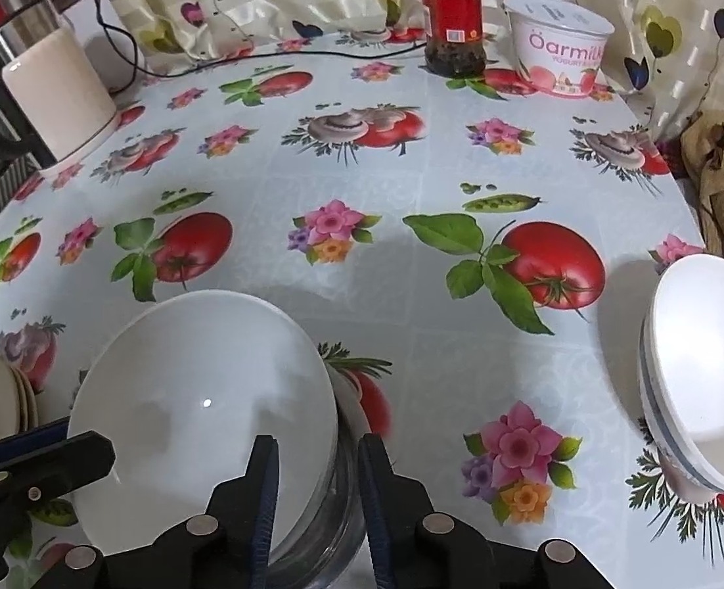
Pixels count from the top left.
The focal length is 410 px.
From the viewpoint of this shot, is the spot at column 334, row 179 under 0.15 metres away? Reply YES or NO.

NO

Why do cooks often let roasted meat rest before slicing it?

Resting helps the meat keep more of its juices when it is cut.

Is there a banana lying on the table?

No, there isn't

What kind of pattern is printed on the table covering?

Vegetables and flowers

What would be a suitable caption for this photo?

A black gripper reaches for white dishware on a table with a colorful printed cloth.

